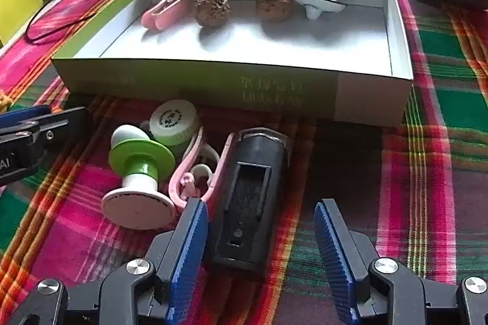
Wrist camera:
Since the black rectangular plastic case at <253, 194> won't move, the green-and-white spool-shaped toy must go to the right in the image to meet it.
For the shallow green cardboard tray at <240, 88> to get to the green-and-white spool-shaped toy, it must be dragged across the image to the left.
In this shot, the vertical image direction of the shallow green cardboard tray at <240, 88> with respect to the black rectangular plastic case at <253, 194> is up.
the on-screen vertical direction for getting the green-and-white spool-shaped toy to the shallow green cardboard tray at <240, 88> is up
